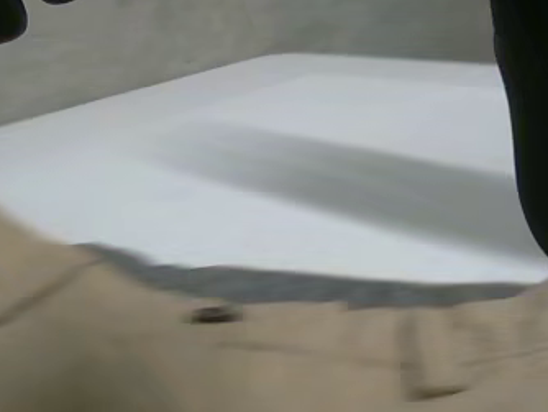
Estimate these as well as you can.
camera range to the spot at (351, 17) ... 103.6 centimeters
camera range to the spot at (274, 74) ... 74.9 centimeters
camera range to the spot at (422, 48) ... 120.7 centimeters
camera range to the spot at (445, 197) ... 35.7 centimeters
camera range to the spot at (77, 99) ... 71.5 centimeters
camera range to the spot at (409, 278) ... 28.5 centimeters
